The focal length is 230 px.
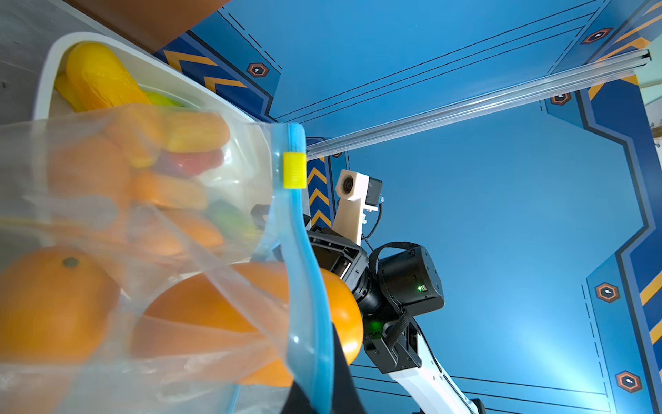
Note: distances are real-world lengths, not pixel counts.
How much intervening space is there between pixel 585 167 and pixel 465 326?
52.6 centimetres

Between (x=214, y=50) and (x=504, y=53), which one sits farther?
(x=504, y=53)

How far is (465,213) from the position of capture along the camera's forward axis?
2.403 feet

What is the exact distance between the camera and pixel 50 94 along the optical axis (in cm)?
22.2

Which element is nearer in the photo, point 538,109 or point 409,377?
point 409,377

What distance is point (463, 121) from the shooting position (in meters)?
0.749

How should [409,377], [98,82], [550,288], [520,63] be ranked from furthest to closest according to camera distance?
[550,288]
[520,63]
[409,377]
[98,82]

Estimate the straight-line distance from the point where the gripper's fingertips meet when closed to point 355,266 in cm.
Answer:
14.3

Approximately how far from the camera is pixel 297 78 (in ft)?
1.763

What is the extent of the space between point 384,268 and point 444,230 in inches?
21.91

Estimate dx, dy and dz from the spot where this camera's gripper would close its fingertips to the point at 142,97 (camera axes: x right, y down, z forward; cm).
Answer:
(-21.8, -16.9, 18.1)

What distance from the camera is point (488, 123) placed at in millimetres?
721

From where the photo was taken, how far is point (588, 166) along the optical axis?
616 mm

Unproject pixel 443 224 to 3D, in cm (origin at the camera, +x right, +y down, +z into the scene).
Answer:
(39.2, 6.5, 75.6)

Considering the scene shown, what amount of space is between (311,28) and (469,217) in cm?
66.2

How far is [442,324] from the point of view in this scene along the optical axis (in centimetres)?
73.7

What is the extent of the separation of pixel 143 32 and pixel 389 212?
2.477 feet

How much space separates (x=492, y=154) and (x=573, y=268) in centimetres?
35.3

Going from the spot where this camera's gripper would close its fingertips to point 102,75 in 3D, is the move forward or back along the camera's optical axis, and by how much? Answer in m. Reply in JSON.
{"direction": "forward", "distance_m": 0.152}

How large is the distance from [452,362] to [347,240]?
74.7cm

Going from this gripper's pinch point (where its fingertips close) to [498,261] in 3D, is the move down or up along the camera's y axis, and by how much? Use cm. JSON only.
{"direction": "down", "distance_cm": 11.2}

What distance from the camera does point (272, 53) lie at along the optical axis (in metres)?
0.460

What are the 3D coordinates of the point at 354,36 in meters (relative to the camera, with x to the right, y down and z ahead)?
(0.059, -0.299, 0.444)

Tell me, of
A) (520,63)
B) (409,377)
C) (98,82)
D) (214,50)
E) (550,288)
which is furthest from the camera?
(550,288)

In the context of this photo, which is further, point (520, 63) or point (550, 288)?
point (550, 288)

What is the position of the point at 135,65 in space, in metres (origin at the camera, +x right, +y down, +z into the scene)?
(-0.251, -0.172, 0.307)

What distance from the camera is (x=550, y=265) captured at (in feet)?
2.092
